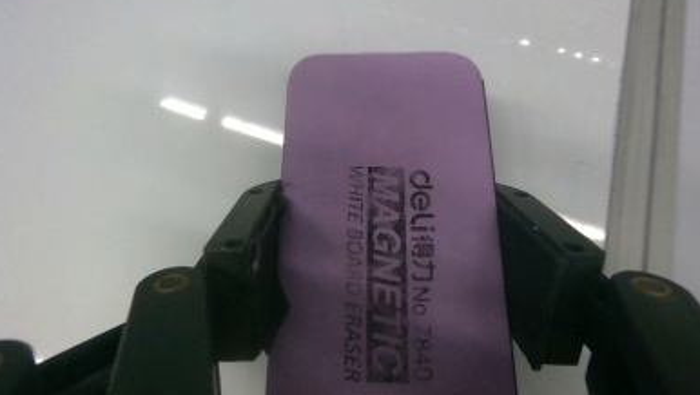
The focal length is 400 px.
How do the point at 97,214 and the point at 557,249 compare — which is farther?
the point at 97,214

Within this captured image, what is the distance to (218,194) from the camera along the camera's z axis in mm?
124

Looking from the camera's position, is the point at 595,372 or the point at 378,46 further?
the point at 378,46

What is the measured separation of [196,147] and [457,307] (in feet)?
0.314

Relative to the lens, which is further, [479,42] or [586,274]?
[479,42]

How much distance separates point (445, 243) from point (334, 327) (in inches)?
1.12

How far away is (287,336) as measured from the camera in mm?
81

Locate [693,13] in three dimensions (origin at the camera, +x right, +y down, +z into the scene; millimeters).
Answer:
(129, -69, 148)

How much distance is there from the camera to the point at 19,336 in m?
0.113

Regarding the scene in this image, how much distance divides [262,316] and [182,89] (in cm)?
9.6

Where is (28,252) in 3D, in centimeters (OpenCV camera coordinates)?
(-10.0, 1.7, 12.0)

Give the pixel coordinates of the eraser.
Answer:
(392, 238)

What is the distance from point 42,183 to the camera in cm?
12.7

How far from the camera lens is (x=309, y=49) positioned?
14.0 cm

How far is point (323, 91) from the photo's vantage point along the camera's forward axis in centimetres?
9.3

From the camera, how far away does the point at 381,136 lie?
0.292 ft

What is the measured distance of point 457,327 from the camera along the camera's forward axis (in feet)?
0.258

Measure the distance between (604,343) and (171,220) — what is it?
115 millimetres
